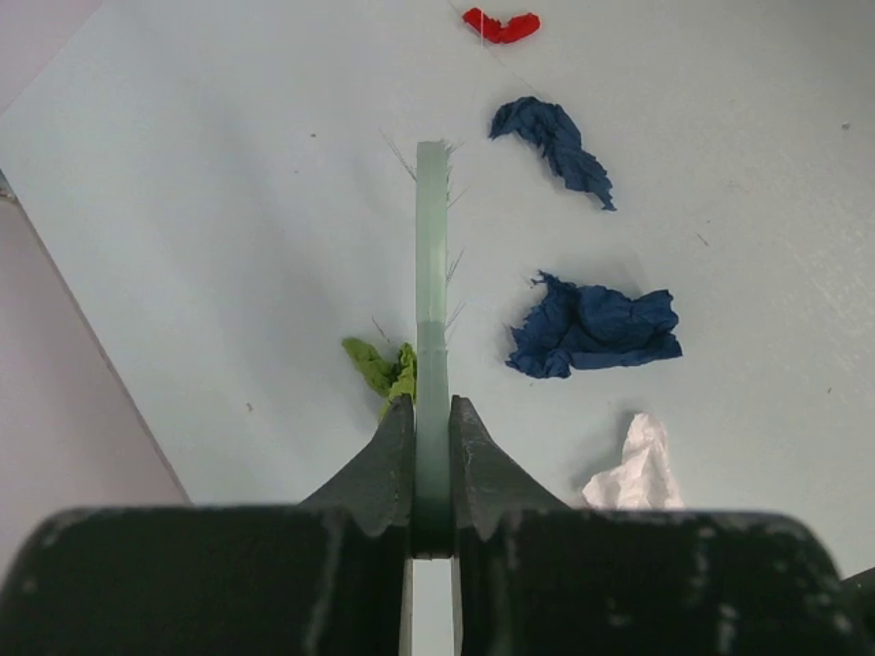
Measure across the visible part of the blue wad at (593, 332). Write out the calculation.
True size ≈ 10.5 cm
Endpoints: (522, 322), (680, 346)
Size in pixels = sqrt((680 - 522)^2 + (346 - 322)^2) = 160 px
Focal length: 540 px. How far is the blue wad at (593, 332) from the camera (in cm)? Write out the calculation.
Depth = focal length * true size / size in pixels = 540 * 10.5 / 160 = 35.4 cm
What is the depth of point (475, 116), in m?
0.388
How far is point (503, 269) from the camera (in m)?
0.392
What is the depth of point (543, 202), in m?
0.380
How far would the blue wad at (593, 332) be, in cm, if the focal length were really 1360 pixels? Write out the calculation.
Depth = focal length * true size / size in pixels = 1360 * 10.5 / 160 = 89.2 cm
